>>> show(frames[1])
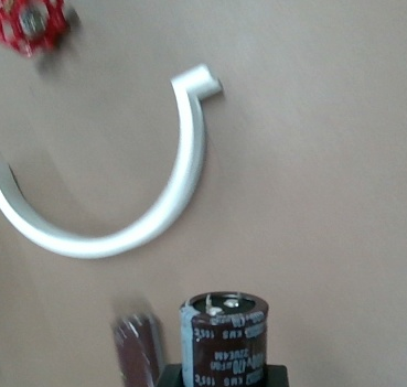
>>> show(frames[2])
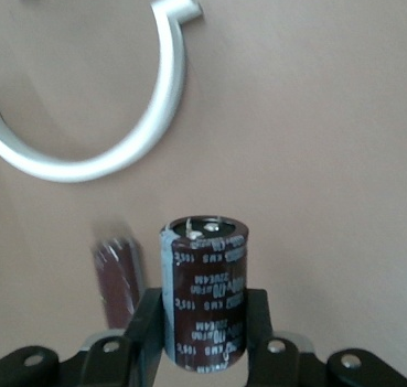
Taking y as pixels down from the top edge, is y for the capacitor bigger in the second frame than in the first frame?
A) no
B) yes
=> A
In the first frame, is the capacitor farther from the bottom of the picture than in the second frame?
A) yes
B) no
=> B
